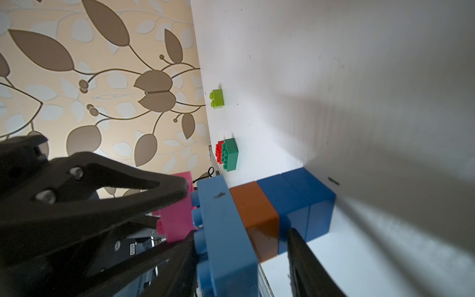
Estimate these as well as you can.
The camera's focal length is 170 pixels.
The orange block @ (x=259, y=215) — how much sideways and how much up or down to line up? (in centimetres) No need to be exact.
Right by 1 centimeter, up by 2 centimeters.
